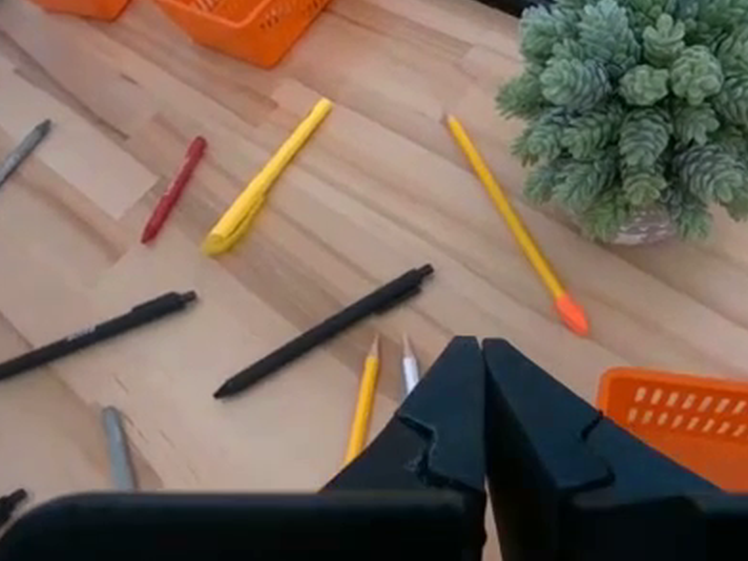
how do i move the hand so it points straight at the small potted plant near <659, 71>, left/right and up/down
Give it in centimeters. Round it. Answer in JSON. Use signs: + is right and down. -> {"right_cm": 8, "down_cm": -4}
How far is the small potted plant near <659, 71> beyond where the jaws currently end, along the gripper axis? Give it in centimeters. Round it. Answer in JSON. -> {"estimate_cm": 17}
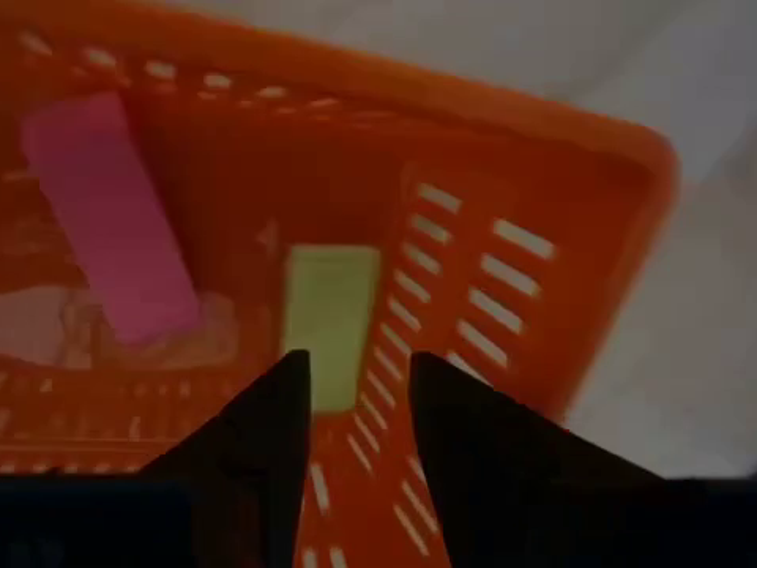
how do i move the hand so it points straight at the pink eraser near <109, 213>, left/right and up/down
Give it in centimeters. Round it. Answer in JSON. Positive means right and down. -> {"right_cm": -5, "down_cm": -3}
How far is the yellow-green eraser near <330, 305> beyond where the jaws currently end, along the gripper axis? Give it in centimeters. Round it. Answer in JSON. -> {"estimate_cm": 2}
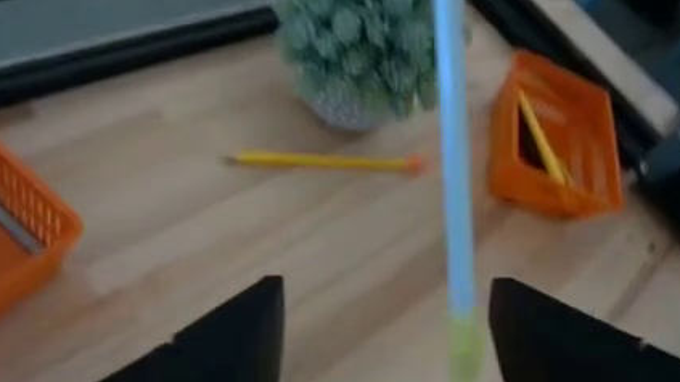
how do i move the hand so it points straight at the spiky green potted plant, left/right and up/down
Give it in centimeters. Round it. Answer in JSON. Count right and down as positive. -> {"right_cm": 0, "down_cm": -6}
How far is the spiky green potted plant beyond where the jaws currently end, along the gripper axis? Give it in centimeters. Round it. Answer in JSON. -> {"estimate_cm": 28}
